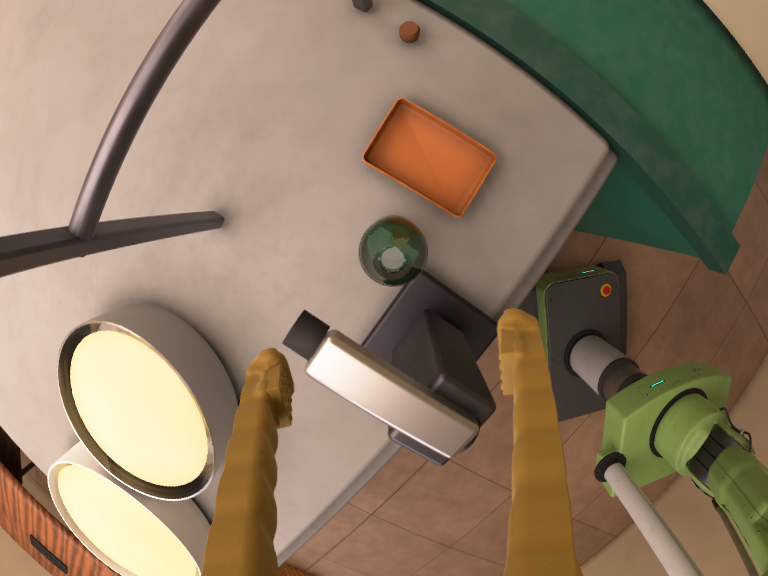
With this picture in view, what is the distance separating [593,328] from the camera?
1.25m

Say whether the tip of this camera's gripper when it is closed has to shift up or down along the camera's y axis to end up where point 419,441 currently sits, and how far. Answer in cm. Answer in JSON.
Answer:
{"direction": "down", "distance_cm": 12.1}

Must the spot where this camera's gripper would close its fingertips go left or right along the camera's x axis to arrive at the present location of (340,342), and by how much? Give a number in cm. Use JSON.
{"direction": "left", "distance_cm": 4.3}

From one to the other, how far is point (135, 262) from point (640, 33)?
1124mm

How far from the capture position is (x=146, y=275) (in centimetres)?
63.0

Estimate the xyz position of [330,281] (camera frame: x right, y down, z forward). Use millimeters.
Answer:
(-89, -11, 620)

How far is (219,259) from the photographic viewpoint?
0.62 metres

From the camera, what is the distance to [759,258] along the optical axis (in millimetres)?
1377

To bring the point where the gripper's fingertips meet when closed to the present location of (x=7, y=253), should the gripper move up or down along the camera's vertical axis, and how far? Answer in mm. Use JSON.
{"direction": "up", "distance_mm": 57}

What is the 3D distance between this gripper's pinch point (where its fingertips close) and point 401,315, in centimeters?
43.3

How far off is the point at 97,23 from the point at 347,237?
77.4 cm

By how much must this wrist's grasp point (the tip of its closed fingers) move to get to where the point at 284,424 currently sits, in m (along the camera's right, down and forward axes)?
(-0.043, 0.023, -0.034)

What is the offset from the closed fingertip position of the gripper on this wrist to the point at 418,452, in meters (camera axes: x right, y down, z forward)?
(0.034, 0.149, 0.212)

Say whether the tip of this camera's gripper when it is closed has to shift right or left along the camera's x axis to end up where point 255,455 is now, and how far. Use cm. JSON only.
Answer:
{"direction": "left", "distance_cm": 4.0}

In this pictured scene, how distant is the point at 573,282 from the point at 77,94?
1560 mm

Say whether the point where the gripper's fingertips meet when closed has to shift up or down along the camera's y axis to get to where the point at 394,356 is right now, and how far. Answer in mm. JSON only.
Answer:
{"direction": "down", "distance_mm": 75}

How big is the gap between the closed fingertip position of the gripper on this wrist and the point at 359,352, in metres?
0.17

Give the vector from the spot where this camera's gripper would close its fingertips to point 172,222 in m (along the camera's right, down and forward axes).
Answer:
(-0.286, -0.118, 0.269)

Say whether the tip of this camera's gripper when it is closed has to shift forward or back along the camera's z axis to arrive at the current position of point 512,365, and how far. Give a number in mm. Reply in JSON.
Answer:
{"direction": "back", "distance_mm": 43}

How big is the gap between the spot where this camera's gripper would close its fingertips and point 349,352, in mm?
164
